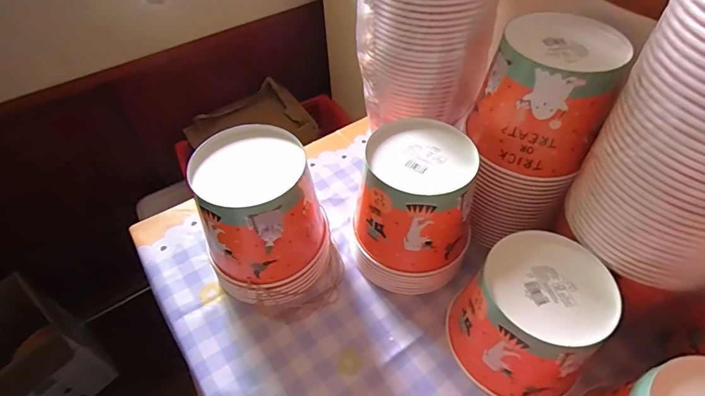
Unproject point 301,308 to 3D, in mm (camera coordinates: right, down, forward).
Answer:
(-68, 149, 544)

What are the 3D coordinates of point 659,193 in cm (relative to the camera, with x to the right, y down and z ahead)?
(26.7, -0.4, 35.2)

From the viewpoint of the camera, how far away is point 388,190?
0.45 m

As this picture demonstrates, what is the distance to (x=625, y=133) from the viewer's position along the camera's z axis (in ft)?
1.19

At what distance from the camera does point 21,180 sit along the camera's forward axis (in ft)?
3.10

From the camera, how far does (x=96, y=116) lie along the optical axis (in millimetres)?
929

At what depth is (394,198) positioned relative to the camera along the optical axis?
17.65 inches

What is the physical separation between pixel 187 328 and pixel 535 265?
1.411 feet

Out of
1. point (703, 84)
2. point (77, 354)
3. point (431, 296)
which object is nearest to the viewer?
point (703, 84)

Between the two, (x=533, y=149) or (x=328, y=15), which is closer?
(x=533, y=149)

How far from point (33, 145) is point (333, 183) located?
700 mm

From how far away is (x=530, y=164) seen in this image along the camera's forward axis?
479 mm

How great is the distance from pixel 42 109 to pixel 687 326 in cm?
113.2

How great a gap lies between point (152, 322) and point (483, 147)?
118.4cm

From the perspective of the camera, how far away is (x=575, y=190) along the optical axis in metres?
0.46

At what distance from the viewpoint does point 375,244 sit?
0.51 m

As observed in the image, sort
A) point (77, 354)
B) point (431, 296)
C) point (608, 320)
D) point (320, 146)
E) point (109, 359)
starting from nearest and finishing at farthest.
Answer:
point (608, 320) → point (431, 296) → point (320, 146) → point (77, 354) → point (109, 359)

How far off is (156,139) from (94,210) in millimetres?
272

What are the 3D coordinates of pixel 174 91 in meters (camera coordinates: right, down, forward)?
(-0.447, -0.269, 1.018)

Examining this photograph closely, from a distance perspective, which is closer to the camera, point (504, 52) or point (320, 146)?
point (504, 52)

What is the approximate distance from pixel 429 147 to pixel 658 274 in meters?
0.27

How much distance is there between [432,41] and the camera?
1.561 ft

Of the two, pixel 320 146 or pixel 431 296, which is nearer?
pixel 431 296
